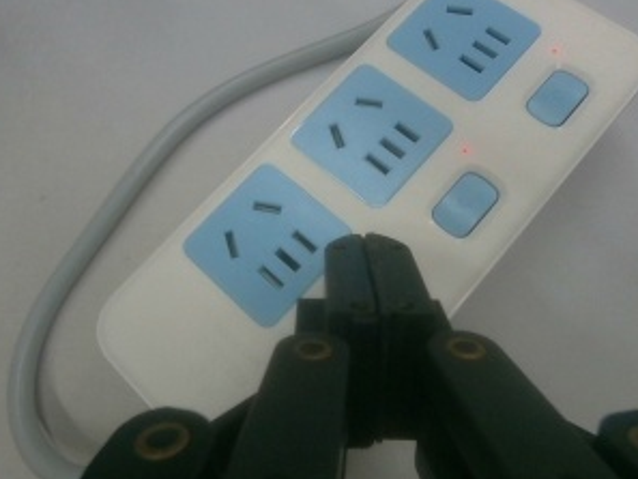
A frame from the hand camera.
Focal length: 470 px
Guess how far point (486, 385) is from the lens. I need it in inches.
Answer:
2.4 in
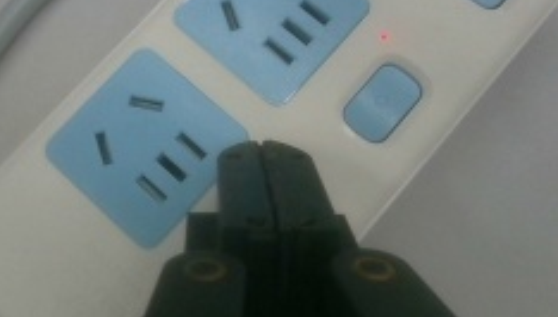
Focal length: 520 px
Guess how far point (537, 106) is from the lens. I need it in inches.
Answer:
6.0 in
